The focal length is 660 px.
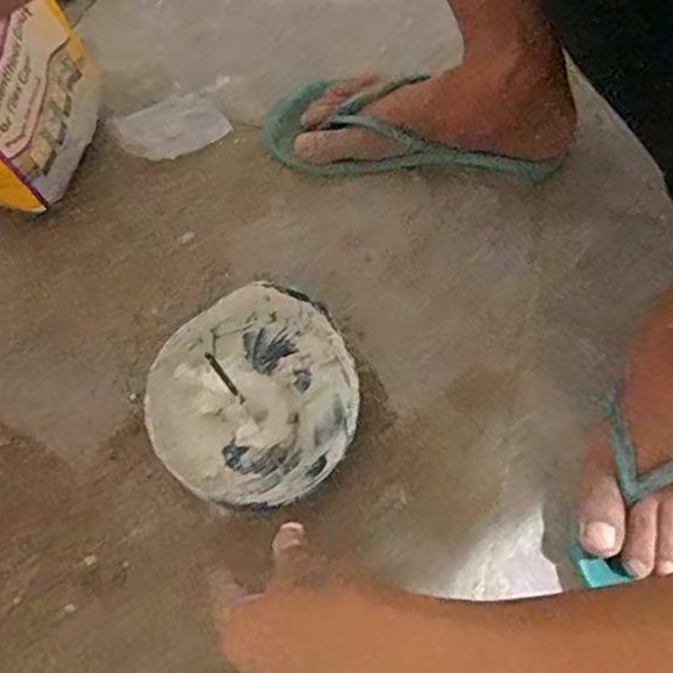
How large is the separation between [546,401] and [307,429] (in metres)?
0.171

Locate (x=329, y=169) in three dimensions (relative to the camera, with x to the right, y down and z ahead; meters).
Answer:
(-0.006, -0.148, 0.564)

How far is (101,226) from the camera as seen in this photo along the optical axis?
1.747 ft

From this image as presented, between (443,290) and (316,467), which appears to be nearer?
(316,467)

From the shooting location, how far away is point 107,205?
0.538 metres

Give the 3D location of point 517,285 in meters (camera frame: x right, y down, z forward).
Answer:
(0.146, -0.043, 0.534)

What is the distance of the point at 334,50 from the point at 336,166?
0.517 feet

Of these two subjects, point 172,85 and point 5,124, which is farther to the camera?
point 172,85

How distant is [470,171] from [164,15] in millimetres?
367

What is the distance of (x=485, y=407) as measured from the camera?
48.5cm

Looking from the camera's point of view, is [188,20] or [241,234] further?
[188,20]

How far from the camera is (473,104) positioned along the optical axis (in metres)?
0.522

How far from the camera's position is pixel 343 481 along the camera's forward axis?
45.8 centimetres

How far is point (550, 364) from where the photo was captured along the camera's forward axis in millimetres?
497

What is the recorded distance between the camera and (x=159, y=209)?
21.41 inches

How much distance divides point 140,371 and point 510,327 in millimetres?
284

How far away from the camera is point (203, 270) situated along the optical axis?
52.7 cm

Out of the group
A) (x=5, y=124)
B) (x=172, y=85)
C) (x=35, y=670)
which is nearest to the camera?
(x=35, y=670)

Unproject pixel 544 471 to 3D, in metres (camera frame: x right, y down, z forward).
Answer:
(0.137, 0.087, 0.455)

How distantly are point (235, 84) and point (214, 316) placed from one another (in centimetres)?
26.9

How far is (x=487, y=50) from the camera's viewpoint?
1.615 feet

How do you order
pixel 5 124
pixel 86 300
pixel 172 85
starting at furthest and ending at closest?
pixel 172 85 > pixel 86 300 > pixel 5 124

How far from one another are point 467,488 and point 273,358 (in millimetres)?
162
